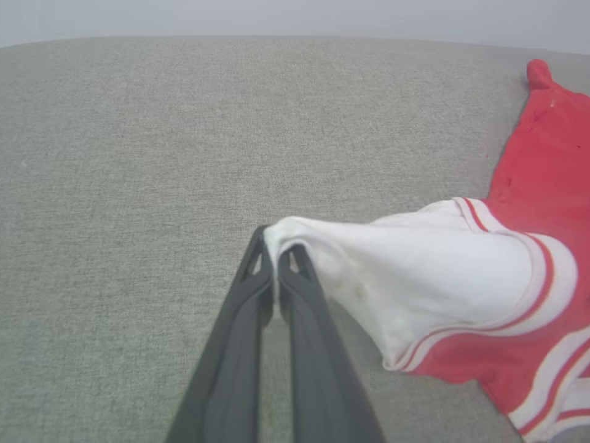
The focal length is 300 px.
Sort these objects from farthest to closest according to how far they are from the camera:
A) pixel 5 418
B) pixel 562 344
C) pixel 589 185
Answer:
pixel 589 185, pixel 562 344, pixel 5 418

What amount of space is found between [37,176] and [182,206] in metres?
0.11

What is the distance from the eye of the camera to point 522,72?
0.34 m

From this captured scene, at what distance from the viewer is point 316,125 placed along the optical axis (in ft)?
0.82

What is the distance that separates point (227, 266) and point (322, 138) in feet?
0.42

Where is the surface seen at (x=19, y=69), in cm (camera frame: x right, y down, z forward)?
(-29.1, -16.0, 29.2)

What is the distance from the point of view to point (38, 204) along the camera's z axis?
0.615 feet

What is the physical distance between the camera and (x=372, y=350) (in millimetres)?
158

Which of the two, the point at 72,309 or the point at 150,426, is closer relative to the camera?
the point at 150,426

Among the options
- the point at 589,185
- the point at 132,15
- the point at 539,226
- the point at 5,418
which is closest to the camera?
the point at 5,418

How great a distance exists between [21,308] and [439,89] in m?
0.37

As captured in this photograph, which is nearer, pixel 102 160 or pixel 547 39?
pixel 102 160

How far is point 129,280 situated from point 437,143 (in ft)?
0.80

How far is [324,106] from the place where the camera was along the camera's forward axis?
10.48 inches

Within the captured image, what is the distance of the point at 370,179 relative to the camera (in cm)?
21.8

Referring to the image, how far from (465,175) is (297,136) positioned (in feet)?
0.43

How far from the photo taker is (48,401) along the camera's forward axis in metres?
0.14

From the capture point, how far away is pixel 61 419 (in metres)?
0.13

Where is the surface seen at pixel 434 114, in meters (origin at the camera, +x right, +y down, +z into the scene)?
(0.127, -0.098, 0.271)

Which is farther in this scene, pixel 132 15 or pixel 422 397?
pixel 132 15

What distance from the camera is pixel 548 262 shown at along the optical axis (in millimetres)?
107

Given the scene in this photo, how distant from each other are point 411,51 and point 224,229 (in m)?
0.33

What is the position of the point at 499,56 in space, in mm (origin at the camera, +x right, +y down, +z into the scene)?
(258, -208, 366)
